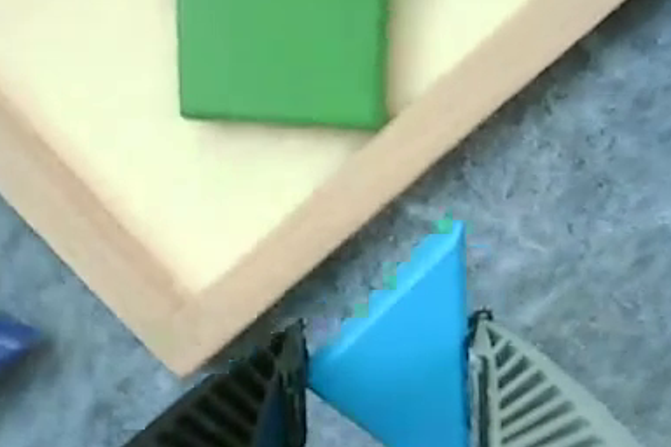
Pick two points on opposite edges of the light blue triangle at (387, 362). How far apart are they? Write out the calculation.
Physical size ≈ 2.4 cm
Endpoints: (309, 364), (465, 361)
Apparent size = sqrt((465 - 309)^2 + (364 - 361)^2) = 156 px
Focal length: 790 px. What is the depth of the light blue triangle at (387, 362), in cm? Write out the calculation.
Distance from the camera = focal length * physical size / apparent size = 790 * 2.4 / 156 = 12.2 cm
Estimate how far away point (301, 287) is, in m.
0.15
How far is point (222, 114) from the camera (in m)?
0.14
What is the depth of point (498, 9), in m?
0.14
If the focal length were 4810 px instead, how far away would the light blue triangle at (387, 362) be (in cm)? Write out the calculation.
Distance from the camera = focal length * physical size / apparent size = 4810 * 2.4 / 156 = 74.0 cm
